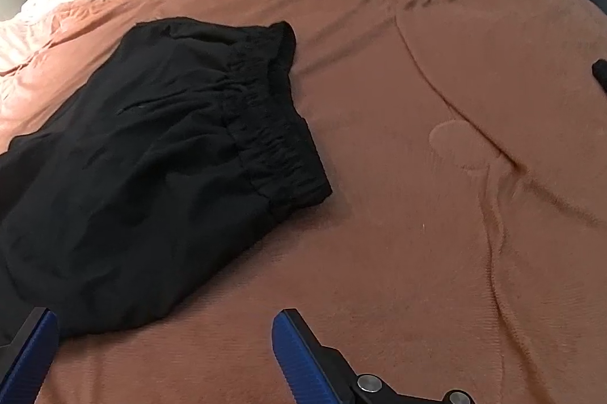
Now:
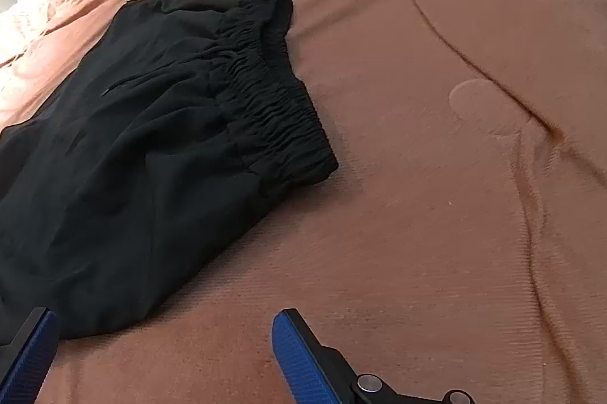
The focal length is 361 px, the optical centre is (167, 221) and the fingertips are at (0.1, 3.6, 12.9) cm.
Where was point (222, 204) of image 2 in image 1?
[235, 220]
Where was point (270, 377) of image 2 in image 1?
[272, 367]
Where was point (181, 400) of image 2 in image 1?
[199, 386]
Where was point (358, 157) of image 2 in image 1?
[349, 185]
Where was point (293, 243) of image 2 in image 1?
[294, 255]
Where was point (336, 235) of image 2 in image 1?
[329, 249]
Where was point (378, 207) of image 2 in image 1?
[365, 226]
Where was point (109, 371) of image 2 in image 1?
[131, 362]
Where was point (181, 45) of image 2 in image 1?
[194, 74]
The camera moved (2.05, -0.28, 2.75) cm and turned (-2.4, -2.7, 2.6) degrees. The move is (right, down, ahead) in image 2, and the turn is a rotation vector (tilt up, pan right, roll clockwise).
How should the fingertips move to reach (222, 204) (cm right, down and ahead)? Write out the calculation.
In image 1: (235, 220)
Lens distortion: small
Without the rotation = (235, 220) rotated by (2.4, 2.7, -2.6) degrees = (252, 201)
Disparity in x = 252 - 222 = 30 px
Pixels from centre = 252 - 167 = 85 px
Depth = (focal length · move right - pixels from centre · move ahead) / disparity = (361 · 2.05 - 85 · 2.75) / 30 = (740.05 - 233.75) / 30 = 506.3 / 30 = 16.9 cm
Right of the camera = (x - centre x) · depth / focal length = (222 - 167) · 16.9 / 361 = 2.6 cm
Down from the camera = (y - centre y) · depth / focal length = (204 - 221) · 16.9 / 361 = -0.8 cm
Offset = (right, down, depth) - fingertips = (2.6, -0.8, 16.9) - (0.1, 3.6, 12.9) = (2.5, -4.4, 4.0) cm
Between the fingers? no
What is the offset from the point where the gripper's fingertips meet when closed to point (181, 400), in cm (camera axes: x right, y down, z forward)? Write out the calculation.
In image 1: (199, 386)
Lens distortion: significant, but it mostly cancels in the depth
Without the rotation = (199, 386) rotated by (2.4, 2.7, -2.6) degrees = (223, 367)
Disparity in x = 223 - 181 = 42 px
Pixels from centre = 223 - 167 = 56 px
Depth = (focal length · move right - pixels from centre · move ahead) / disparity = (361 · 2.05 - 56 · 2.75) / 42 = (740.05 - 154) / 42 = 586.05 / 42 = 14.0 cm
Right of the camera ≈ 0.6 cm
Down from the camera ≈ 7.7 cm
Offset = (right, down, depth) - fingertips = (0.6, 7.7, 14.0) - (0.1, 3.6, 12.9) = (0.5, 4.1, 1.1) cm
Between the fingers? no
